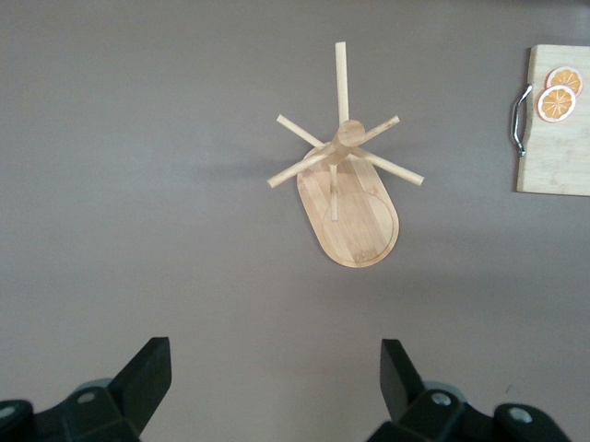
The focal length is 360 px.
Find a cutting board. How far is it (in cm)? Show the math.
Location: (554, 166)
Edges: (553, 45), (553, 193)
Apparent span = 193 - 45 = 148 px
Actual span: about 23.9 cm
Distance from the camera = focal length * actual span / apparent span = 360 * 23.9 / 148 = 58.1 cm
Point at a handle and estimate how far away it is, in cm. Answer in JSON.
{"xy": [521, 149], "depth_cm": 59.1}
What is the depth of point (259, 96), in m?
0.59
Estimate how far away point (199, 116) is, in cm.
59.7
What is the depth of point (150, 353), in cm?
13.6
